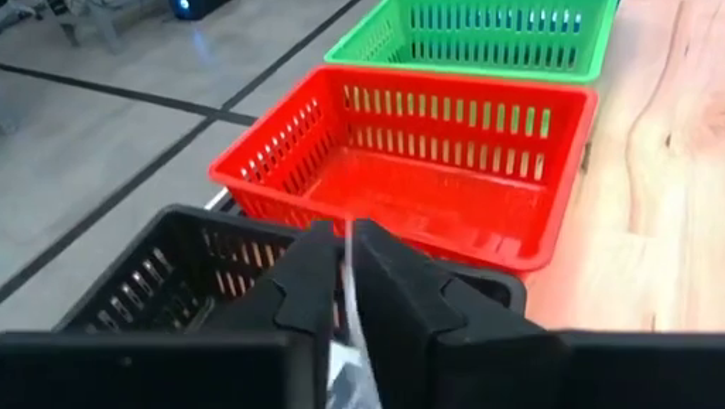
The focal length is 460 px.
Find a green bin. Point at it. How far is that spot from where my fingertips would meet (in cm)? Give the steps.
Where the fingertips would meet: pixel (345, 242), depth ≈ 11.0 cm
Green bin: pixel (523, 36), depth ≈ 31.5 cm
Ahead = object depth − fingertip depth = 31.5 − 11.0 = 20.5 cm
Right of the fingertips ≈ 14.3 cm
Down from the fingertips ≈ -10.6 cm
Total distance = √(ahead² + right² + down²) = √(20.5² + 14.3² + (-10.6)²) = 27.1 cm
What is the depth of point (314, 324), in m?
0.061
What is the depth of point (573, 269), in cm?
20.2
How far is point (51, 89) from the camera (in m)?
3.003
